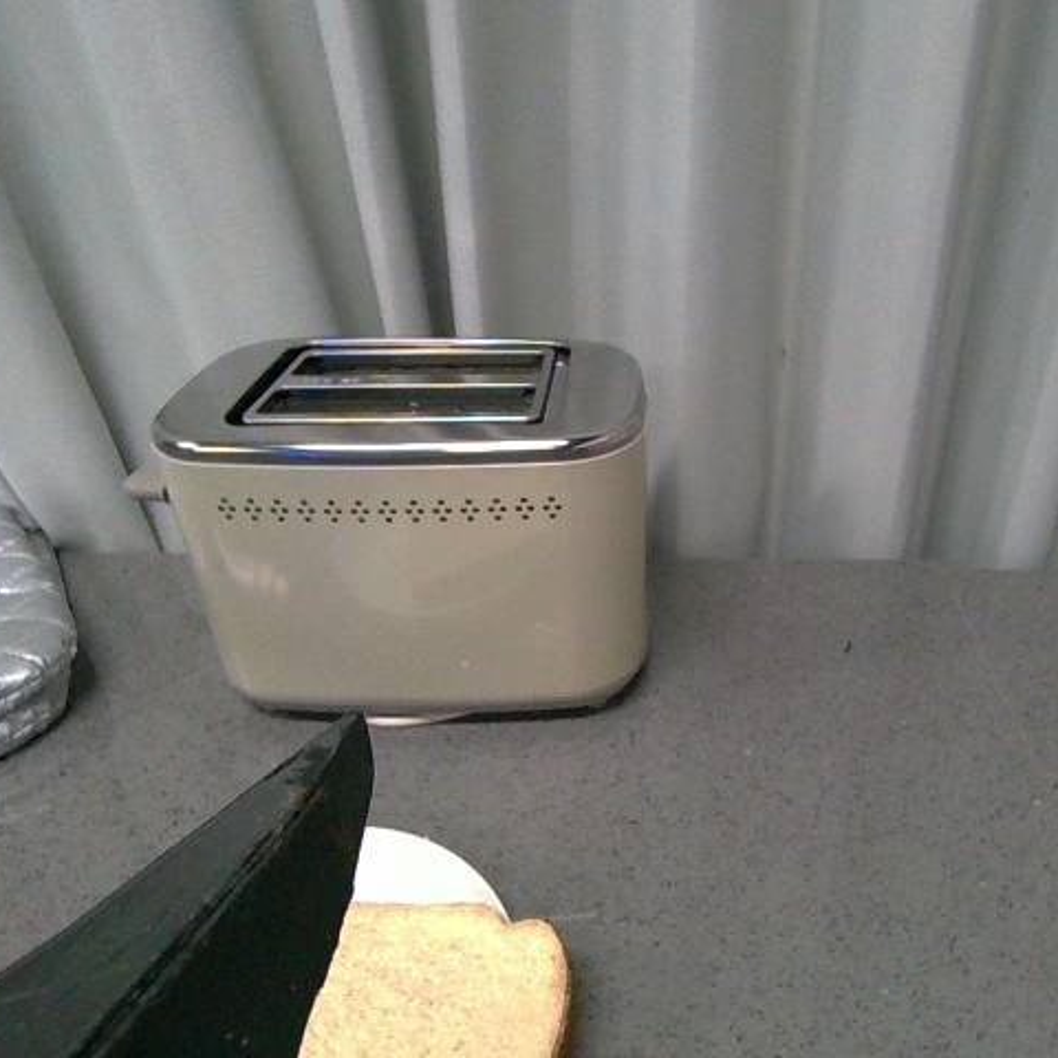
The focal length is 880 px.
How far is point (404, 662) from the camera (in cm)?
48.0
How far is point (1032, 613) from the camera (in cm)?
60.8
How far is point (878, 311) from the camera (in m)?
0.580
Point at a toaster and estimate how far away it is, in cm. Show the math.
Pixel: (413, 516)
Edge pixels: (181, 531), (644, 531)
Span in the image = 644 - 181 = 463 px
True span: about 23.8 cm
Depth = focal length * true span / span in the image = 880 * 23.8 / 463 = 45.2 cm
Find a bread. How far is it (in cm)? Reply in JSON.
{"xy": [444, 979], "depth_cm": 34.8}
